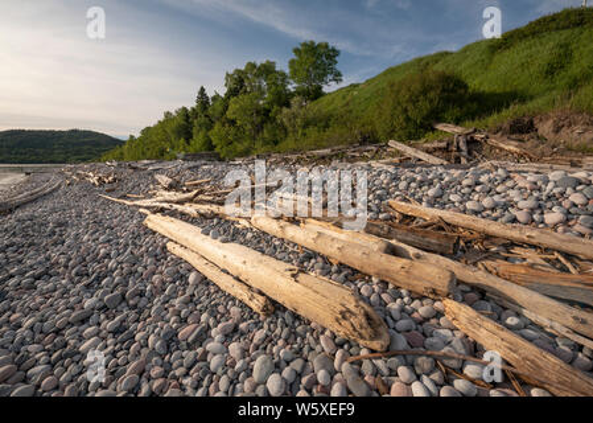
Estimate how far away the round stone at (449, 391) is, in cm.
164.7
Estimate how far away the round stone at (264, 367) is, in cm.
195.0
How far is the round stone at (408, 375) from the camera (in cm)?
176.0
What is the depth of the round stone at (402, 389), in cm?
168.1
